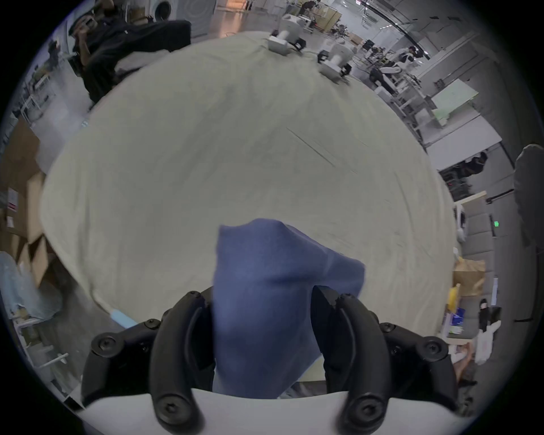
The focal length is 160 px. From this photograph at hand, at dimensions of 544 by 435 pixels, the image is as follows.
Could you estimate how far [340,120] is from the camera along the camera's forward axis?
35.8 centimetres

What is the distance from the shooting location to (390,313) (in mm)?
263

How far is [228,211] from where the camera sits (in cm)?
21.1

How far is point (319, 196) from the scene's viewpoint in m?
0.265

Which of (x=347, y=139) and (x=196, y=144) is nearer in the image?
(x=196, y=144)

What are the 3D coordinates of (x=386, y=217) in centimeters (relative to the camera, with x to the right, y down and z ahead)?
(26.9, -0.3, 31.9)

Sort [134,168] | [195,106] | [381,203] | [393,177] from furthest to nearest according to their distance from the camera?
[393,177] → [381,203] → [195,106] → [134,168]

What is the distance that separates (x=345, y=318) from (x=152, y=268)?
207 millimetres

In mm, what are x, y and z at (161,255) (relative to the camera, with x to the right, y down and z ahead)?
(-137, 46, 167)

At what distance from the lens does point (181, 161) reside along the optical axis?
0.666 ft

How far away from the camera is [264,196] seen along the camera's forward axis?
23.3 centimetres

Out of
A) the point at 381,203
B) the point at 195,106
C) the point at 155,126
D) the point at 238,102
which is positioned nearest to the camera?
the point at 155,126

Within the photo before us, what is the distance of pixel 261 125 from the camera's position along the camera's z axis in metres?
0.264

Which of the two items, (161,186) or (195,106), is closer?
(161,186)

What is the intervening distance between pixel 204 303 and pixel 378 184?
41.7 centimetres

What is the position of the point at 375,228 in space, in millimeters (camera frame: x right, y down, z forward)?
(220, 21, 297)

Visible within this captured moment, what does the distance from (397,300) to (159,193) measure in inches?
20.51

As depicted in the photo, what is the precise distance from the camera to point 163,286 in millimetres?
157

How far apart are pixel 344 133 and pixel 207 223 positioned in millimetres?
376

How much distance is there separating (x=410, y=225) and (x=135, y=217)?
623 mm

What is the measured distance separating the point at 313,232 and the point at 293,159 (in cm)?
13.0

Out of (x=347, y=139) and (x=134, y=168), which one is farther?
(x=347, y=139)

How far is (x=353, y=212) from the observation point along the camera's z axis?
28.3 cm
